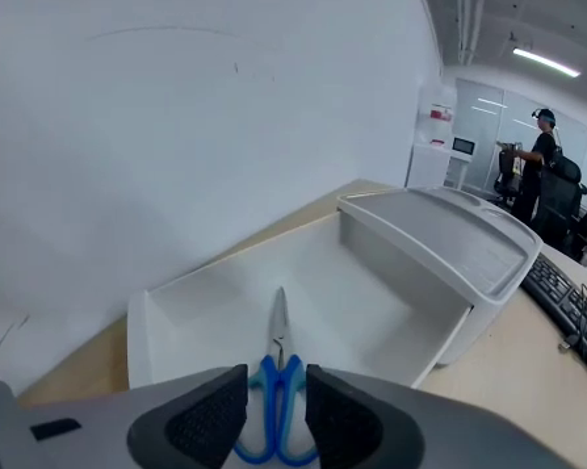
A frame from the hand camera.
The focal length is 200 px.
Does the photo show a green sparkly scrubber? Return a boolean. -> False
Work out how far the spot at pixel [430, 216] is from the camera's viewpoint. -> Roughly 0.198 m.
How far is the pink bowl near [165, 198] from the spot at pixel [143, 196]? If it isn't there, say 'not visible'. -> not visible
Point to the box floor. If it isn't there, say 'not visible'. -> [372, 310]
